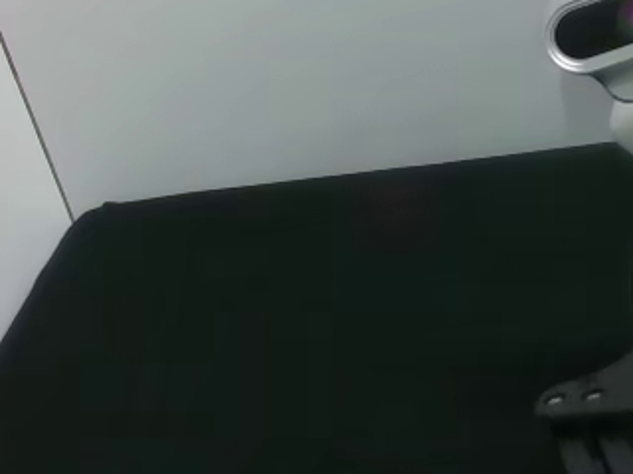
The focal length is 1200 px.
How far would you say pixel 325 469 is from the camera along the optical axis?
632 mm

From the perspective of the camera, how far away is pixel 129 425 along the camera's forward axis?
701 millimetres

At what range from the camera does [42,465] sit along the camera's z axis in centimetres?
69.1

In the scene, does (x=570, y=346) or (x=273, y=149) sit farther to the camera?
(x=273, y=149)

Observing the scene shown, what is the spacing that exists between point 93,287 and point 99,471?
0.625 ft

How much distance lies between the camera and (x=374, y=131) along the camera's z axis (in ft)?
2.841

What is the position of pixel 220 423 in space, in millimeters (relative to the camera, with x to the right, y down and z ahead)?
(-54, 104, 682)

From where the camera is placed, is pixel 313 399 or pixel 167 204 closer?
pixel 313 399

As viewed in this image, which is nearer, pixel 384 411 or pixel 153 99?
pixel 384 411

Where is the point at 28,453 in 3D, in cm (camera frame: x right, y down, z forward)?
(-16.4, 12.3, 70.3)

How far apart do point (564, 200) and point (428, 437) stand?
226 millimetres

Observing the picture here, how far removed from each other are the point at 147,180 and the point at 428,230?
0.768 ft

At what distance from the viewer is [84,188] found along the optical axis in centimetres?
91.5

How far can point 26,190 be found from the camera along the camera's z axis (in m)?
0.872

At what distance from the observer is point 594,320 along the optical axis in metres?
0.678

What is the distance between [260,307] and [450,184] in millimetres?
167

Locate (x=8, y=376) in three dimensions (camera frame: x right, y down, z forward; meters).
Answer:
(-0.195, 0.088, 0.773)

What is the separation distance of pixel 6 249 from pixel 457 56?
1.114ft

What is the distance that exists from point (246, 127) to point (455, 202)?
167mm

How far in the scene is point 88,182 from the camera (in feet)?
2.993

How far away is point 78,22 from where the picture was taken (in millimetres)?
840
